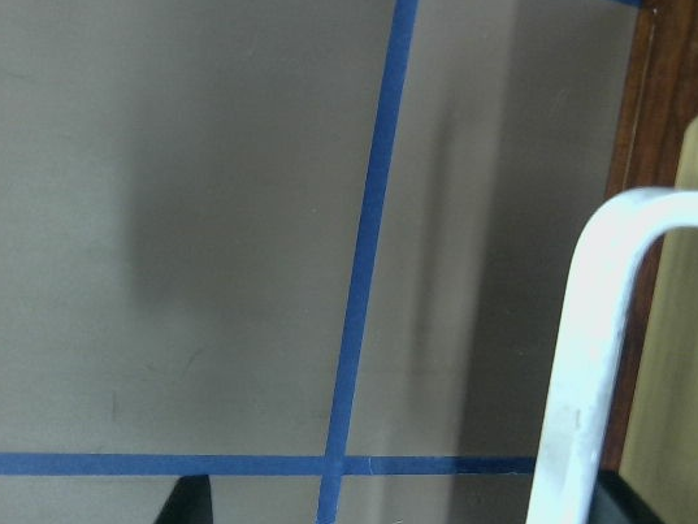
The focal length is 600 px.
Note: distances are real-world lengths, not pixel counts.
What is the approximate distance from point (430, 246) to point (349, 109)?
73 mm

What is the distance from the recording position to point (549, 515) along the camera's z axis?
0.462ft

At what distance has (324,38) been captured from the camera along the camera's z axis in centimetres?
25.0

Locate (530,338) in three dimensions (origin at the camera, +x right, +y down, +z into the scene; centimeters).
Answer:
(9.3, 3.9, 30.9)

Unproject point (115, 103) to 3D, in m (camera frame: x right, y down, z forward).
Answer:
(-0.090, -0.061, 0.232)

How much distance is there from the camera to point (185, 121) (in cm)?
24.1

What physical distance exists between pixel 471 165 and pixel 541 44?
0.209 ft

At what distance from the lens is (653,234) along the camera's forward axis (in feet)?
0.45

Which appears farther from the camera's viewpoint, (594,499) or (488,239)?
(488,239)

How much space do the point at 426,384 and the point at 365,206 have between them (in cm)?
9.4

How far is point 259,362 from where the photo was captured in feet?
0.88

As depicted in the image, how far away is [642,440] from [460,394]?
13.9cm

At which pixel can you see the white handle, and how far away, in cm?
(581,384), 13.6 cm

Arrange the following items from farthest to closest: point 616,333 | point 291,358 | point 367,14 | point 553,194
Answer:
1. point 553,194
2. point 291,358
3. point 367,14
4. point 616,333

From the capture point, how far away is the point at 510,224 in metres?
0.29

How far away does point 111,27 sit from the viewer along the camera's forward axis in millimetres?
227

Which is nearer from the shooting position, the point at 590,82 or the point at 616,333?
the point at 616,333

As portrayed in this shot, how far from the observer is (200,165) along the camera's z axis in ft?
0.81
